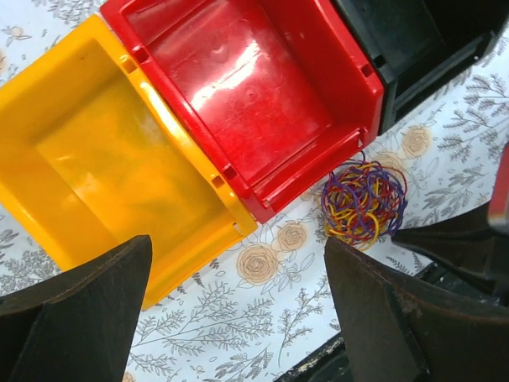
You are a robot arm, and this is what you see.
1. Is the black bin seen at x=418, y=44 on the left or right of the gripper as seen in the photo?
right
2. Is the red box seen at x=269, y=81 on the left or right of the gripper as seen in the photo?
right
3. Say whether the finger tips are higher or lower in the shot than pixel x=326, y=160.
lower
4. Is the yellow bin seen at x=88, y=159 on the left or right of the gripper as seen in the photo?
left
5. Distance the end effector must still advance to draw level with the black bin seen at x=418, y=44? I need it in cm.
21.4 cm
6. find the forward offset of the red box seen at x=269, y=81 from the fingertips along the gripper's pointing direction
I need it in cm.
17.9 cm
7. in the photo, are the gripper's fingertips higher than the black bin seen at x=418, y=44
no
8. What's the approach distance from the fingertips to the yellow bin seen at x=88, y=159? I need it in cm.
12.3 cm
